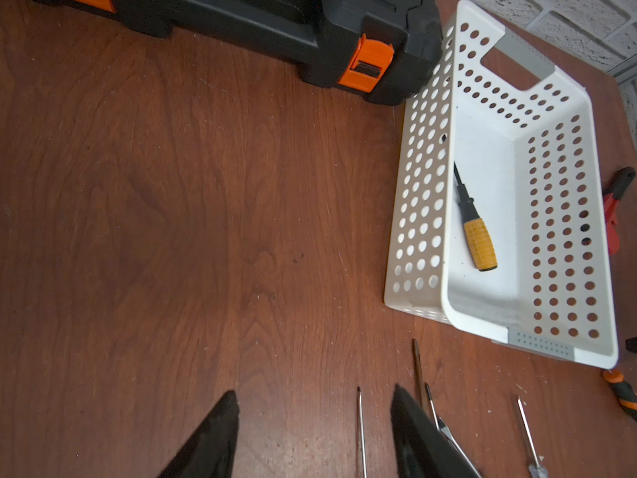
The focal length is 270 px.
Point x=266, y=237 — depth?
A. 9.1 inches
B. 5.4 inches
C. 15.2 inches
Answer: A
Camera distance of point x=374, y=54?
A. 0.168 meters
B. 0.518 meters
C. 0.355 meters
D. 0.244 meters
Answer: D
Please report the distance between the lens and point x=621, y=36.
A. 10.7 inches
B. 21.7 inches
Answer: B
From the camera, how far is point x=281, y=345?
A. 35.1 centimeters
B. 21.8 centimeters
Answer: B
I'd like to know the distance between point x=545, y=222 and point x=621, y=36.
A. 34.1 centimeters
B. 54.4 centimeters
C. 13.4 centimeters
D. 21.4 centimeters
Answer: B
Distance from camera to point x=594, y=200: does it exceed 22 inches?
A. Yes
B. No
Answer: B
